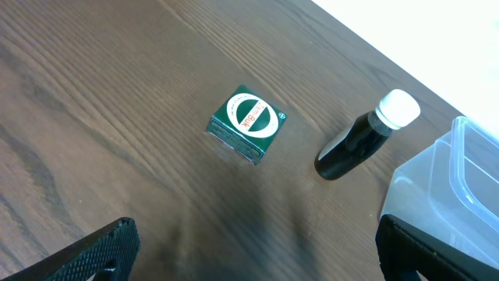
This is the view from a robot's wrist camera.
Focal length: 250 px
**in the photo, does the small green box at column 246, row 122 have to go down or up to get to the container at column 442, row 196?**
down

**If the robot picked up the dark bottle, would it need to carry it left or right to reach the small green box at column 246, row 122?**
left

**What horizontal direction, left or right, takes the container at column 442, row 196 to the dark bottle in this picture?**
left

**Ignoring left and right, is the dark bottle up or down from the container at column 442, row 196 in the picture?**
up

